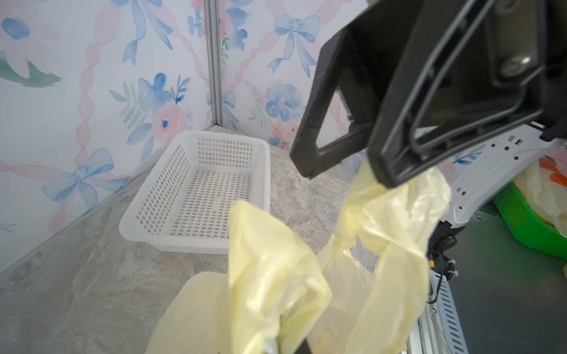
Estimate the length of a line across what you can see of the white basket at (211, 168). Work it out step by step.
Physical span ≈ 26.7 cm
Opposite edges: (140, 188), (269, 196)
Apparent span = √((269 - 140)² + (196 - 188)²) = 129 px
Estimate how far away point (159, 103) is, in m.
0.584
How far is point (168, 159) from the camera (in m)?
0.490
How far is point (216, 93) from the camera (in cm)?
77.7
